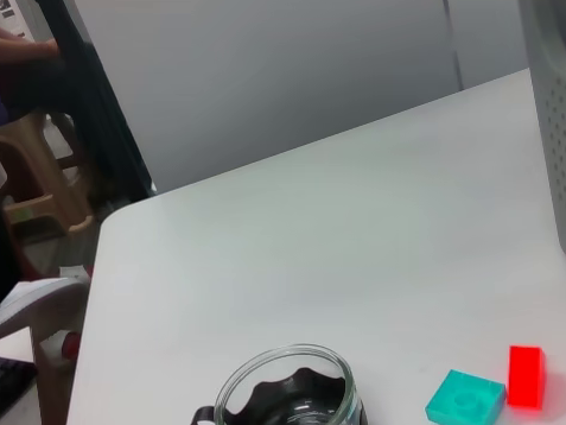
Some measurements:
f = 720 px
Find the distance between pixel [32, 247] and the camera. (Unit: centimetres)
246.1 cm.
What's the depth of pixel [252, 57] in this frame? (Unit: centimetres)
79.2 cm.
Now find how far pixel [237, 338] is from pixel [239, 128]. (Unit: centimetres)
37.9 cm.
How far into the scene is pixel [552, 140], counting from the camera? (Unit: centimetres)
40.5 cm.
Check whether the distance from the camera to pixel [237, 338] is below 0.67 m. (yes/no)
Yes.
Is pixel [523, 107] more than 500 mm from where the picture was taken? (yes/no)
Yes.
